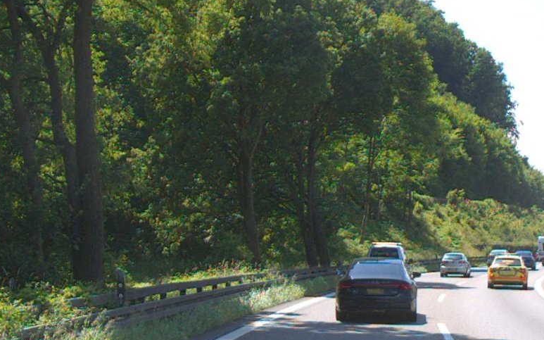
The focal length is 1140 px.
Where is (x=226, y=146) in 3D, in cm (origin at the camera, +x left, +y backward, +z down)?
(196, -4902, -95)

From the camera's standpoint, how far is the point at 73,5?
25785 millimetres

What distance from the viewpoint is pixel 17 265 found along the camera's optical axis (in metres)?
21.8

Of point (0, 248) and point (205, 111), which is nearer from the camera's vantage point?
point (0, 248)

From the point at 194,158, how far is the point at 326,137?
18092 mm

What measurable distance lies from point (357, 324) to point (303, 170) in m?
34.2

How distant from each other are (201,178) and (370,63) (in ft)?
41.8

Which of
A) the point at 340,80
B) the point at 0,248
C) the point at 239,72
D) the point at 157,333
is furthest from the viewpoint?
the point at 340,80

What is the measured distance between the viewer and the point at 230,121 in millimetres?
45570

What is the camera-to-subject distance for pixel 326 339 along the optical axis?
2019 cm

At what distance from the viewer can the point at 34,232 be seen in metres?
22.0

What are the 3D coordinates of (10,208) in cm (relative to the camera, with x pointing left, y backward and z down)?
(490, -2164, 70)

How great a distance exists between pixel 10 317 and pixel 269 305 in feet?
63.7

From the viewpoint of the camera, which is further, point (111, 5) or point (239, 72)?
point (239, 72)

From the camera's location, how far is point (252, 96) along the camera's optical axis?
154 ft

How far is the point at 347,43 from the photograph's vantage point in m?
57.1

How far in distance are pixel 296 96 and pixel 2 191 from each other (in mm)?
27338

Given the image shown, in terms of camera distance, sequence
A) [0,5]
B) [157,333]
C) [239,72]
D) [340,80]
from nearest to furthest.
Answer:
[157,333] → [0,5] → [239,72] → [340,80]

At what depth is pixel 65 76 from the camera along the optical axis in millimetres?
27548

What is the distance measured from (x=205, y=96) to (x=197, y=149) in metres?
2.09

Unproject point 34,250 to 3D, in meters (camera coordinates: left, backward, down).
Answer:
(4.61, -22.33, 1.50)

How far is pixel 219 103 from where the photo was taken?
44933mm

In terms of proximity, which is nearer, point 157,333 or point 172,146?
point 157,333
